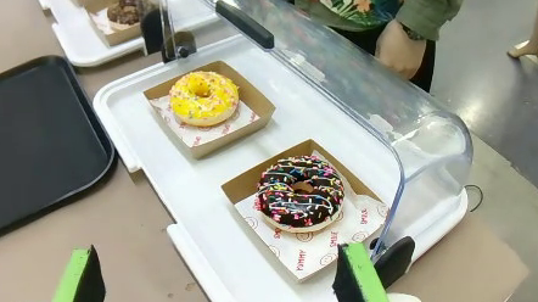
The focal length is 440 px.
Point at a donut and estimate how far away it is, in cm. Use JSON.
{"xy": [301, 189], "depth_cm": 45.9}
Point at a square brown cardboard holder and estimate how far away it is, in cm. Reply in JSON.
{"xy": [250, 94], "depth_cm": 61.0}
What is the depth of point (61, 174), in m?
0.541
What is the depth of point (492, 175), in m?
1.461
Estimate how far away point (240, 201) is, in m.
0.490
